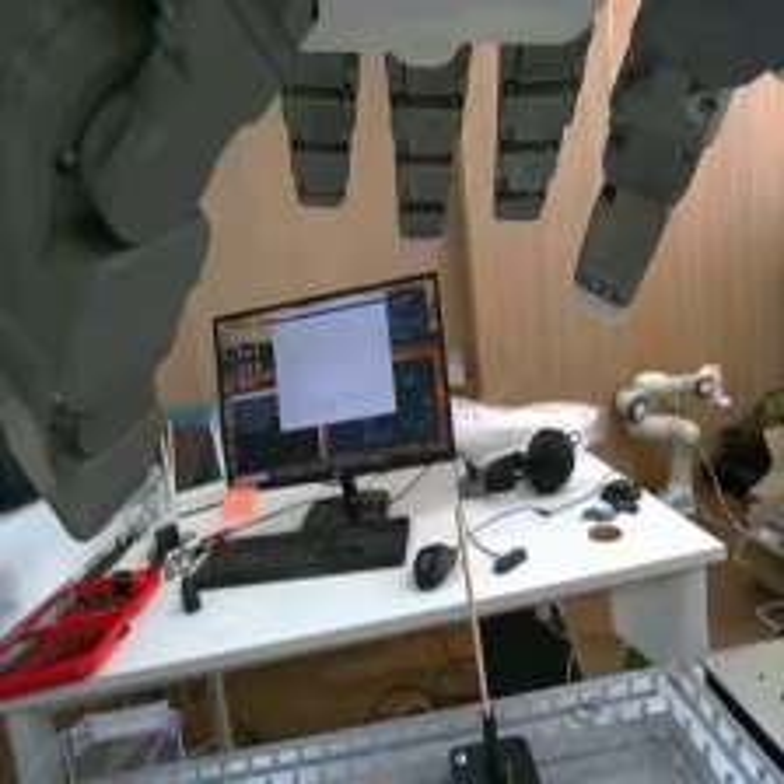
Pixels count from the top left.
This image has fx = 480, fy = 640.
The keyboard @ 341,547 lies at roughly 95 cm from the camera.
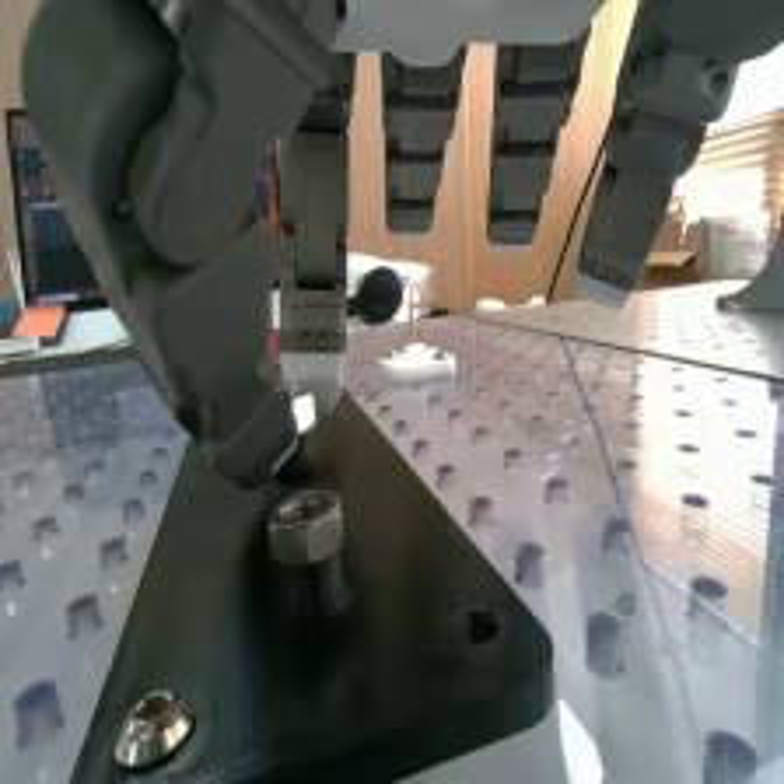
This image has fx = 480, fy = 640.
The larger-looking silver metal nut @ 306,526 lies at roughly 8 cm from the camera.
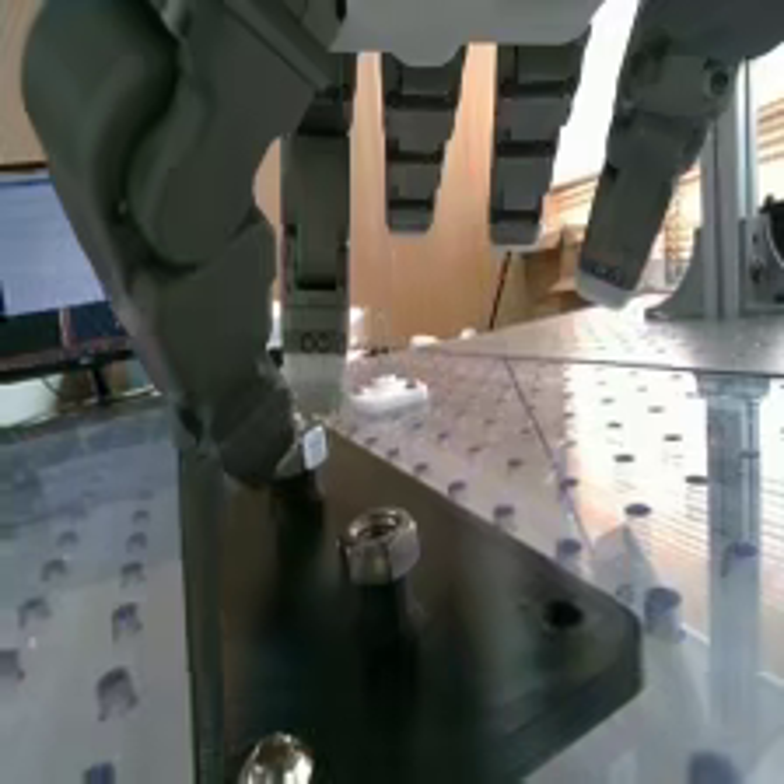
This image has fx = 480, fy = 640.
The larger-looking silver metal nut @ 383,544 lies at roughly 8 cm from the camera.
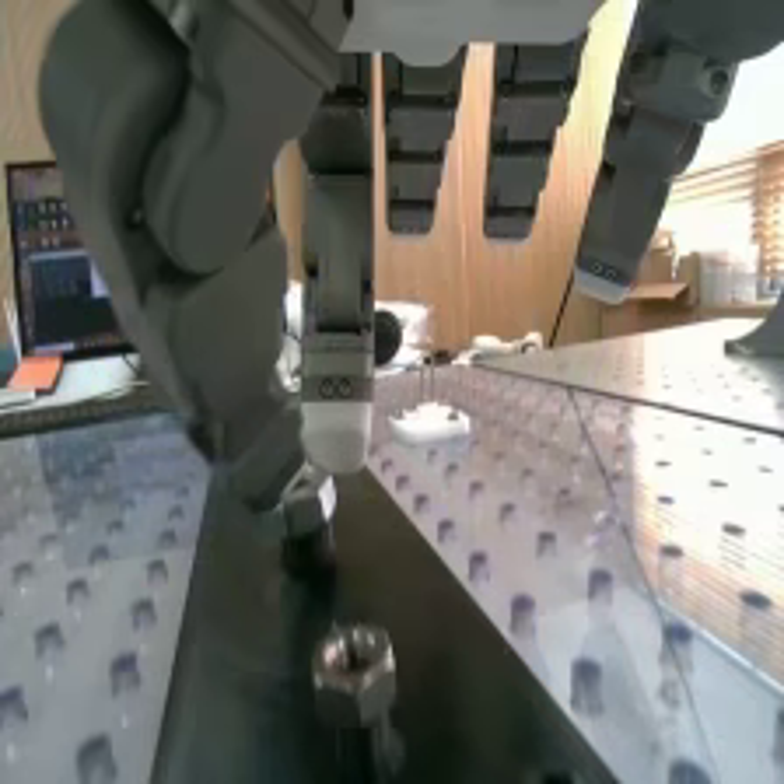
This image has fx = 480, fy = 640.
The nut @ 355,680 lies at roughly 7 cm from the camera.
